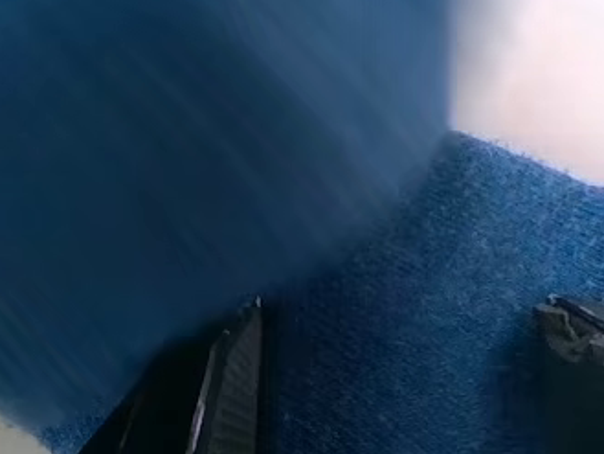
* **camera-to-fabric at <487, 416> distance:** 9.3 centimeters
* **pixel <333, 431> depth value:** 9.1 centimeters
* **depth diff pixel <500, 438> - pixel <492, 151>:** -2.4 centimeters
